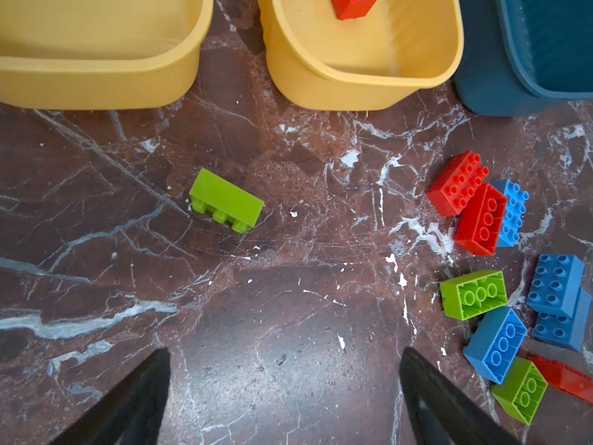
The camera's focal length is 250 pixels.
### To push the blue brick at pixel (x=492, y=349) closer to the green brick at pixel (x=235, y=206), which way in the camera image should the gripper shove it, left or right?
left

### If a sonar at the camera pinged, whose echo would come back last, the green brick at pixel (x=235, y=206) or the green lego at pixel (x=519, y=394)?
the green lego

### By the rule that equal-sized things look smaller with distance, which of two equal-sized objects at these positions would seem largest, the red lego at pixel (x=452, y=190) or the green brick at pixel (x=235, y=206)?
the green brick

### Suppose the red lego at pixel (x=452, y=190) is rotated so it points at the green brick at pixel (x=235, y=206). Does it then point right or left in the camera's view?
left

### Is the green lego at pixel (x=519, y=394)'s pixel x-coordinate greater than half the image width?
yes

